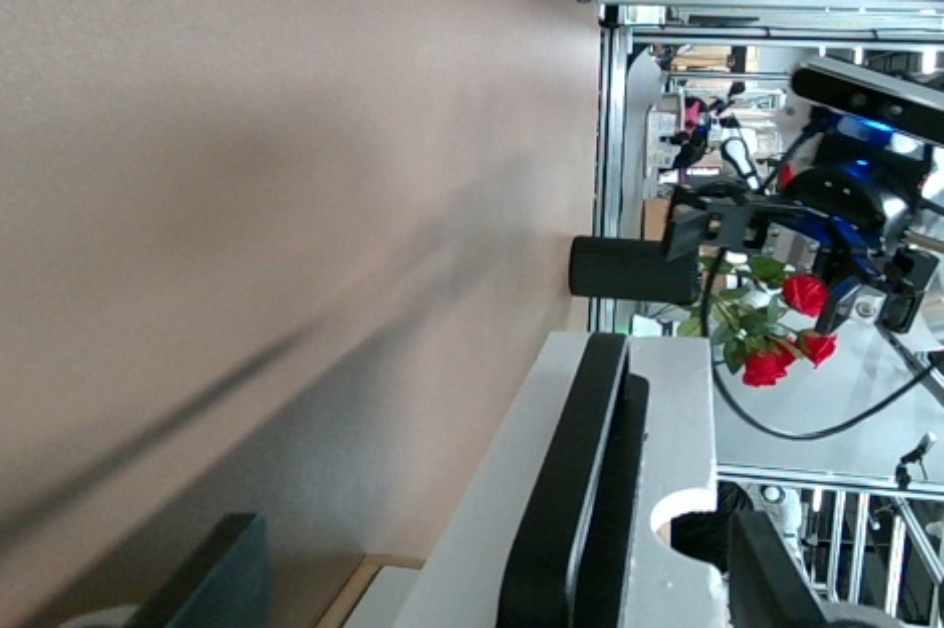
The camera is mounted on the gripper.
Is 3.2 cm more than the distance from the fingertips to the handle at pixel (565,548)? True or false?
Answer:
true
